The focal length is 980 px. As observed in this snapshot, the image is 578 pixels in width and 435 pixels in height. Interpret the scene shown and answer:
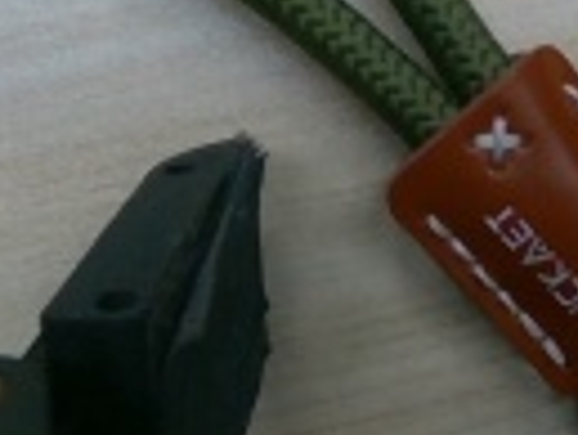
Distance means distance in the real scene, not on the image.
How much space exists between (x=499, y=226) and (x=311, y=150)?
0.02m

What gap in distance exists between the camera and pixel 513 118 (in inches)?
3.78

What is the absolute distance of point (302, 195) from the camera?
0.358 feet

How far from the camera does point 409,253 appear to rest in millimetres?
109

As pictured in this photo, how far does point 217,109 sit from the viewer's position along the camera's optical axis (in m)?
0.11

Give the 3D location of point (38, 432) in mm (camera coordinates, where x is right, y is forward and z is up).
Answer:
(-15, 65, -13)

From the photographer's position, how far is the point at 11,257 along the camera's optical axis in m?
0.11

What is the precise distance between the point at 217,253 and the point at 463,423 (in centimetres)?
4.5

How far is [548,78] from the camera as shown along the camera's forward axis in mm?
96

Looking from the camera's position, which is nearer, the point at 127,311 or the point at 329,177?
the point at 127,311

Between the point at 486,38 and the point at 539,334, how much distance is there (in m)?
0.03

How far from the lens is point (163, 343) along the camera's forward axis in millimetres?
70

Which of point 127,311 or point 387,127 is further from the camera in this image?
point 387,127

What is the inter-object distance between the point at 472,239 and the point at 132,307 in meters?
0.04

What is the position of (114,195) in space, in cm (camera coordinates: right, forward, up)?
(-1.8, 11.0, 0.3)

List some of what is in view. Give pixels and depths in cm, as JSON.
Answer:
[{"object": "keychain", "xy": [553, 221], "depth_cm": 9.7}]

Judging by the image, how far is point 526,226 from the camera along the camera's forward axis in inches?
3.86
